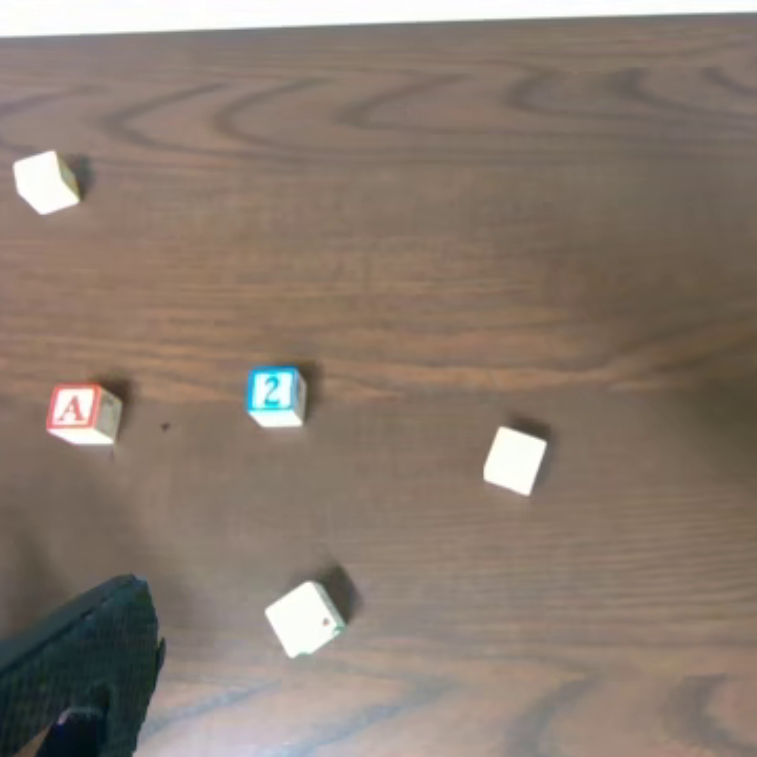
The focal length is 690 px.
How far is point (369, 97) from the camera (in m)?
0.565
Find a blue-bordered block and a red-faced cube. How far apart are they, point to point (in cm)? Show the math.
Blue-bordered block: at (276, 392), depth ≈ 43.3 cm
Red-faced cube: at (85, 406), depth ≈ 43.2 cm
Offset in the image plane ≈ 12.2 cm
Depth offset = 43.3 - 43.2 = 0.1 cm
Total distance = √(offset in the image plane² + depth offset²) = √(12.2² + 0.1²) = 12.2 cm
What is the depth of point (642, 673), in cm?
39.8
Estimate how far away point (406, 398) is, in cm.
46.4
